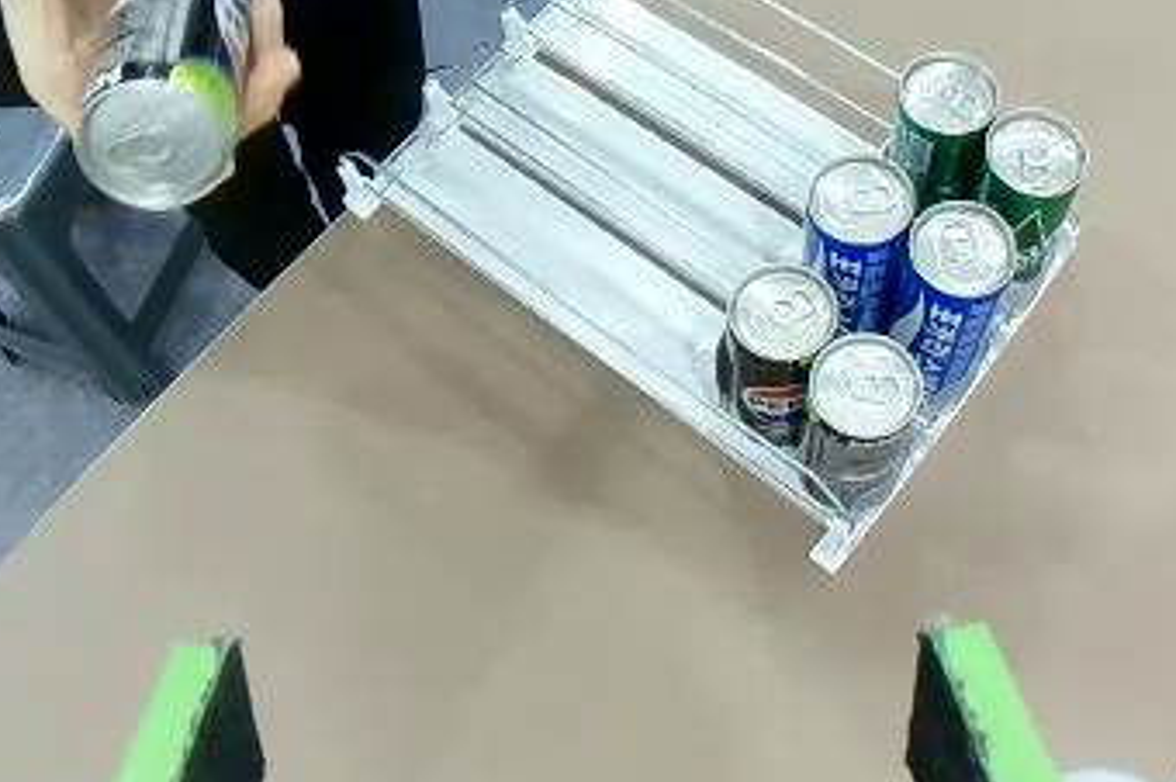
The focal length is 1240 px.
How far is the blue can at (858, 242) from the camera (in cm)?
58.8
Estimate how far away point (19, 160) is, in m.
1.429
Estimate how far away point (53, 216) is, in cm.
145.7
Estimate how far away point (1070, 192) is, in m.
0.574
